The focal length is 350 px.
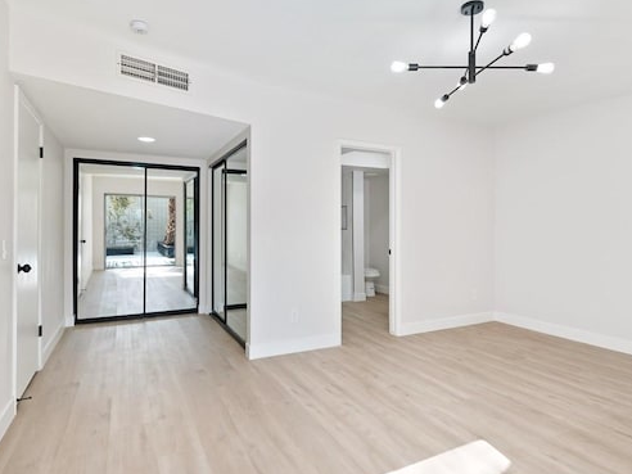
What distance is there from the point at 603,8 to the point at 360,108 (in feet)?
7.25

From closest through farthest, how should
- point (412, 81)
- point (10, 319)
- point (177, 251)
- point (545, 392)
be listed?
point (10, 319) → point (545, 392) → point (412, 81) → point (177, 251)

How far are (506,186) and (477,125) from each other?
0.95m

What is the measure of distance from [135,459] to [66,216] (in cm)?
367

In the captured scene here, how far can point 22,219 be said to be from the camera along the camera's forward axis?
99.4 inches

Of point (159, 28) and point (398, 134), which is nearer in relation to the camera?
point (159, 28)

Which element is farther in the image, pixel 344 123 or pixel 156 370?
pixel 344 123

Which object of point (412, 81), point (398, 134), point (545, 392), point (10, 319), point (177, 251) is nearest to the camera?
point (10, 319)

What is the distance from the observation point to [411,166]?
14.6ft

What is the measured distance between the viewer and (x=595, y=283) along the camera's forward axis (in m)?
4.15

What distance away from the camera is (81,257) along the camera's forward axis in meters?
4.72

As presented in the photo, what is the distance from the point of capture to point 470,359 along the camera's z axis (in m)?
3.64

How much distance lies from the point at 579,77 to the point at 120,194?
18.2ft

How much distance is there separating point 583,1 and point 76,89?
11.3 feet

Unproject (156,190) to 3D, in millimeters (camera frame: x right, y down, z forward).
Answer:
(-2309, -672, 4996)

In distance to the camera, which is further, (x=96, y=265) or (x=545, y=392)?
(x=96, y=265)

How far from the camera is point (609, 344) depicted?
4019mm

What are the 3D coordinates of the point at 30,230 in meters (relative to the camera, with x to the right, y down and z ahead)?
(-2.31, -0.05, 2.77)

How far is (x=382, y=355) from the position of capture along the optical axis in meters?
3.72

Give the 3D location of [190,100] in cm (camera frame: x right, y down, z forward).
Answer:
(-109, -118, 299)

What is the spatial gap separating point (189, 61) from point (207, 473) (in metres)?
2.94

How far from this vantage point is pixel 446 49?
111 inches

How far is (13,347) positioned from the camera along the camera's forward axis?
235cm
